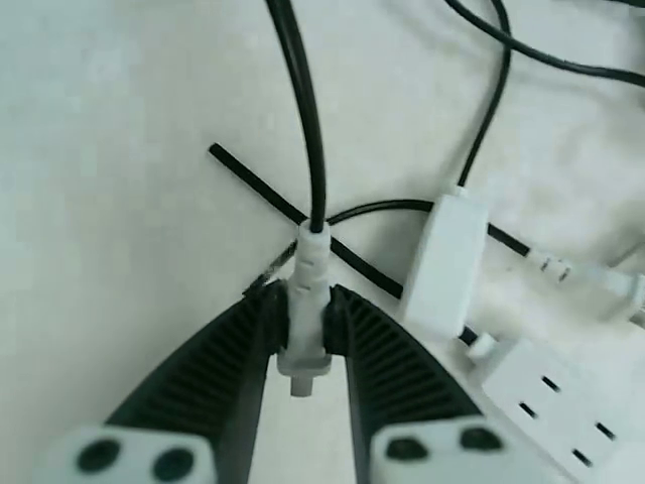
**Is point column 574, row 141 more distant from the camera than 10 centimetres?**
yes

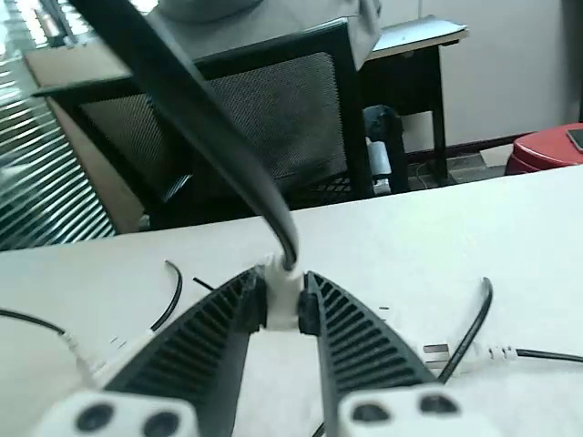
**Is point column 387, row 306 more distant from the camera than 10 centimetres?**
yes

